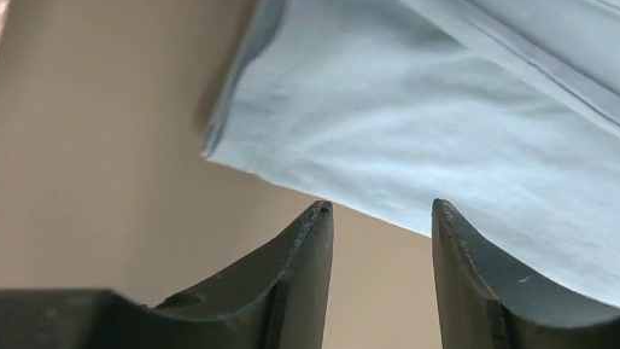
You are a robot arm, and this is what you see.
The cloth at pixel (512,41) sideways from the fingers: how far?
6.2 centimeters right
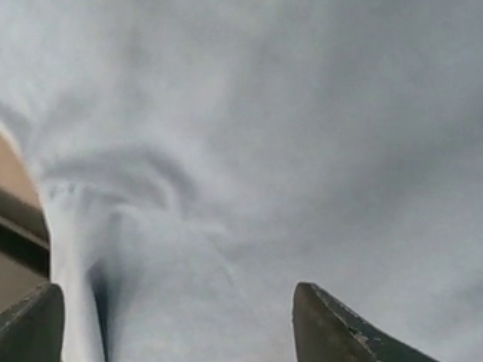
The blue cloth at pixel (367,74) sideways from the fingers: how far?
5.7 centimeters right
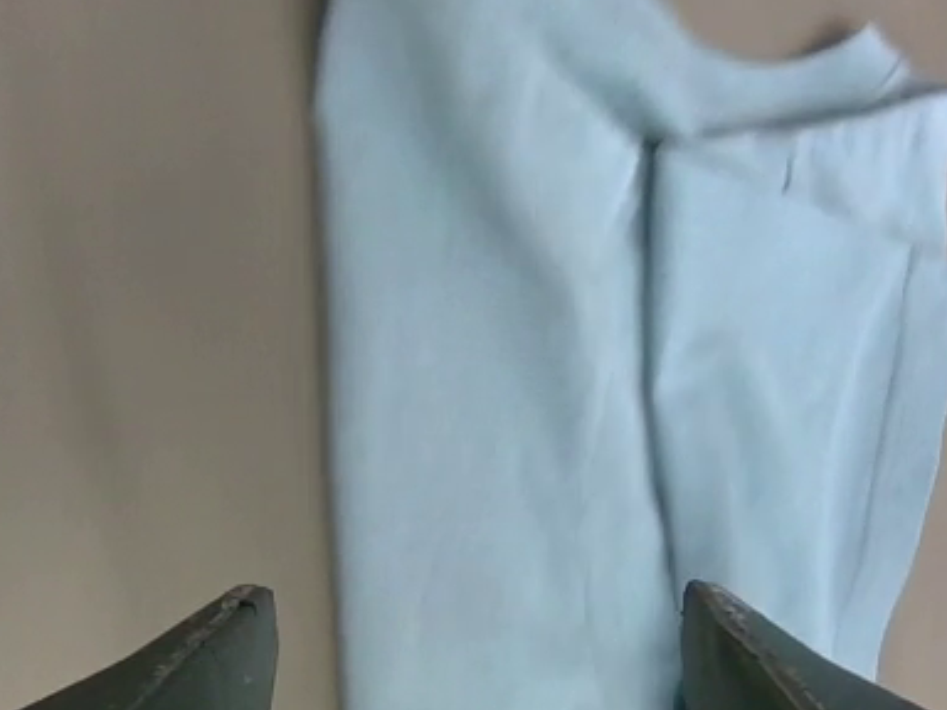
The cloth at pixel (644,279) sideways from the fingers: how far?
4.9 centimeters right
